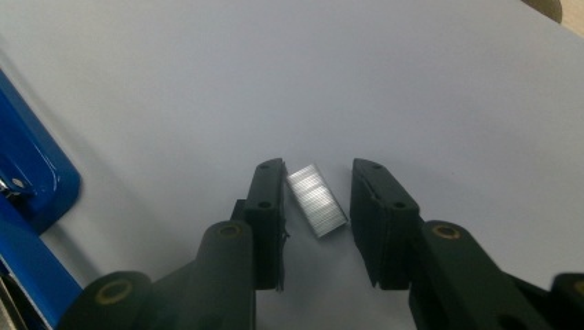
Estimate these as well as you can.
Give the true size of the silvery staple strip @ (318, 205) along its longest axis. 2.4 centimetres
I'm about to grab the silvery staple strip @ (318, 205). How wide is it? 1.1 centimetres
Along the viewing direction, how far away is the silvery staple strip @ (318, 205)? 10.5 centimetres
